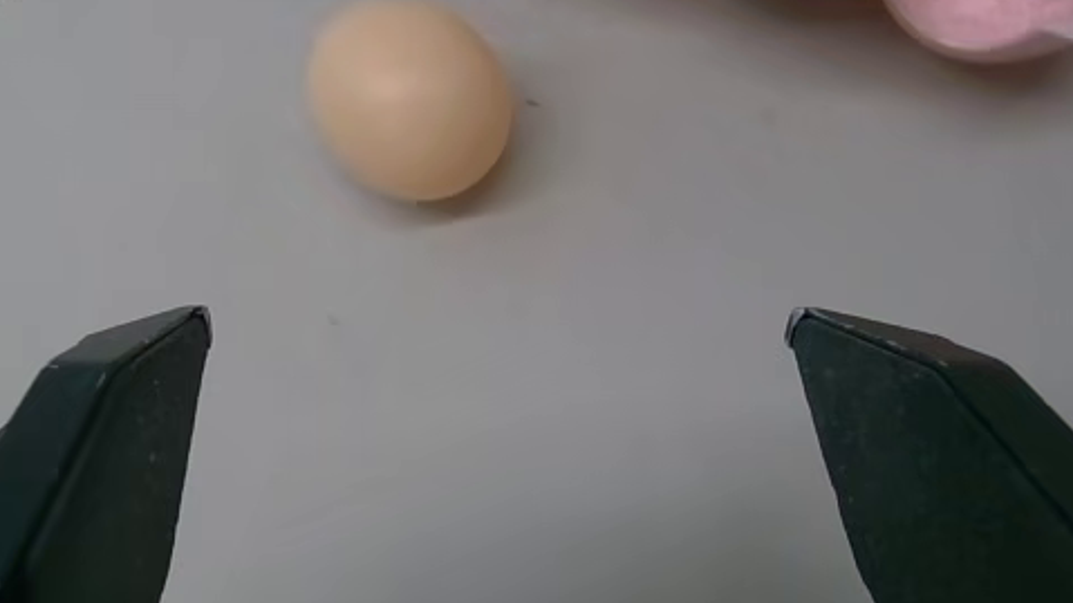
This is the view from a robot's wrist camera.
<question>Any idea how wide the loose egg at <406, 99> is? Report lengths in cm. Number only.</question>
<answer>4.5</answer>
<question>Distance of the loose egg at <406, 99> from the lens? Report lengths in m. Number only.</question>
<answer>0.167</answer>
